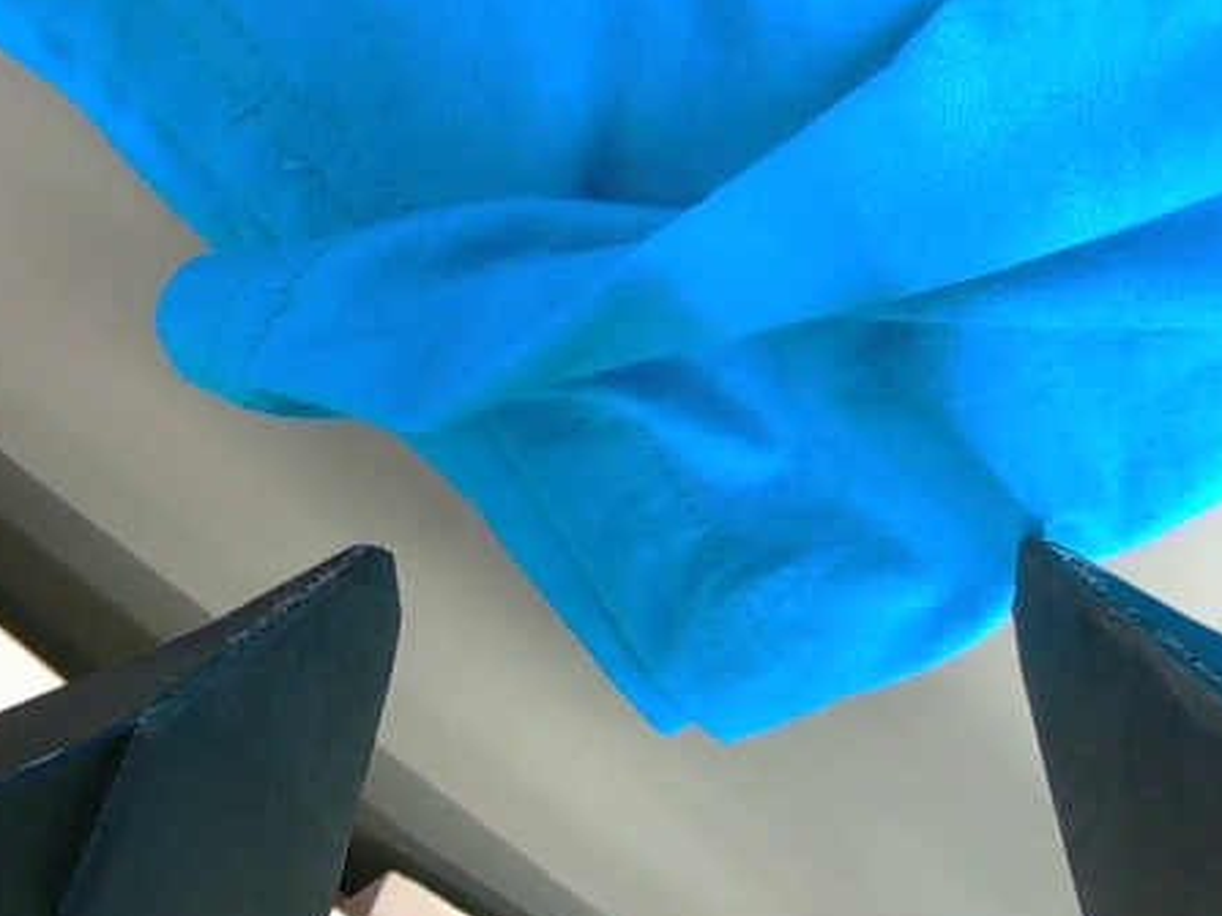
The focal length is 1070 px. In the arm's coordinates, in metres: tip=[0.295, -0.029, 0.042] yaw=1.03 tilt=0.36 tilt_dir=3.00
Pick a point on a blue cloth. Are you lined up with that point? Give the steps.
Blue cloth: pixel (824, 187)
Spot straight below the gripper: (720, 495)
Offset right in the image ≈ 0.015 m
Offset up in the image ≈ 0.056 m
Image right, in the arm's axes = (cos(yaw), sin(yaw)) = (cos(1.03), sin(1.03)) = (0.515, 0.857)
Image up, in the arm's axes = (-sin(yaw), cos(yaw)) = (-0.857, 0.515)
Move = offset right · image right + offset up · image up = 0.015 · (0.515, 0.857) + 0.056 · (-0.857, 0.515) = (-0.040, 0.042) m
Target = tip + move = (0.295, -0.029) + (-0.040, 0.042) = (0.255, 0.013) m
Length of the move = √((-0.040)² + 0.042²) = 0.058 m
Lined up (within 0.02 m)? 0.058 ≥ 0.02, so no
